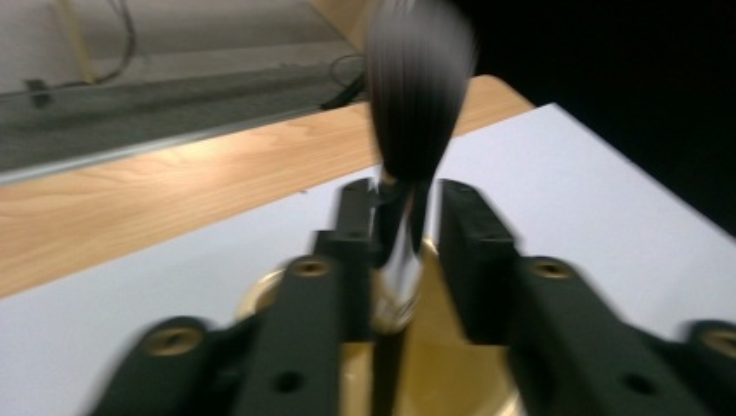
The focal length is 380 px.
Query: hey which is further back, the point at (342, 52) or the point at (158, 198)
1: the point at (158, 198)
2: the point at (342, 52)
Result: 2
Query: Camera distance of the point at (518, 169)?
1: 18.2cm
2: 39.8cm
Result: 2
Query: Work out which of the point at (283, 54) and the point at (245, 227) is closer to the camera.
1: the point at (245, 227)
2: the point at (283, 54)
Result: 1
Query: distance from camera to the point at (259, 390)?
1: 4.8cm
2: 10.5cm
Result: 1
